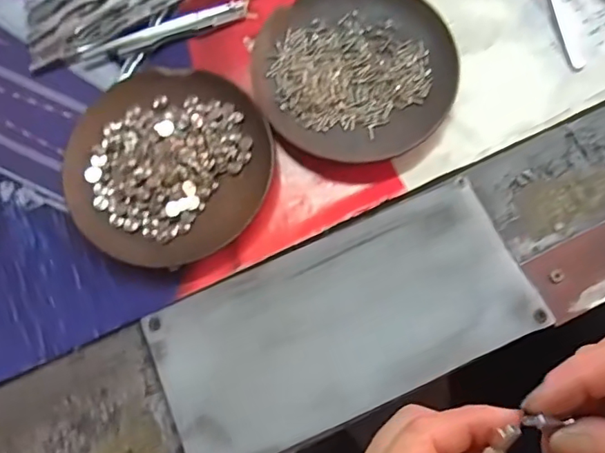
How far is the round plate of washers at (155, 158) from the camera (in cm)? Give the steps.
Endpoints: (62, 170), (273, 170)
True size ~ 12.1 cm
Size in pixels = 273 - 62 = 211 px
Focal length ~ 530 px
Distance = focal length * true size / size in pixels = 530 * 12.1 / 211 = 30.4 cm
